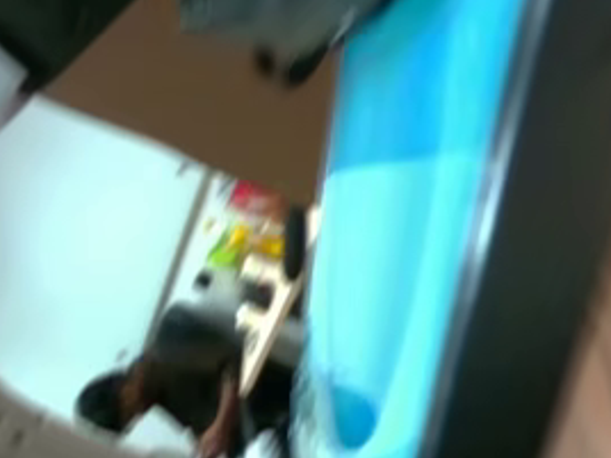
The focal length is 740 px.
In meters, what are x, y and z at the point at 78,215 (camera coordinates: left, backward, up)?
(0.830, -2.804, 0.045)

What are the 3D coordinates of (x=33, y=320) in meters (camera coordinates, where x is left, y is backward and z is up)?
(1.040, -2.889, -0.354)

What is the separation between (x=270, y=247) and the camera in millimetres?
2436

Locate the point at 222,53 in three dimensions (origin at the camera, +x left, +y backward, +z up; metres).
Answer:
(0.083, -0.777, 0.176)

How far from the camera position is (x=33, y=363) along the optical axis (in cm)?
293.0

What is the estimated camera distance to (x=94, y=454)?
0.361m

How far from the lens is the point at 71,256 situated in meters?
2.836

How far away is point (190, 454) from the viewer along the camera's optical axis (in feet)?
10.482

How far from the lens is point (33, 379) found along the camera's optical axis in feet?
9.662

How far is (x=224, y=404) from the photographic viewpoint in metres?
2.716

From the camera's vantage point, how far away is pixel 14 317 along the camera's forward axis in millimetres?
2883

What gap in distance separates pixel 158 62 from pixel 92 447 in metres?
0.509

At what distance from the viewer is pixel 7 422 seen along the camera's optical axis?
0.349 meters
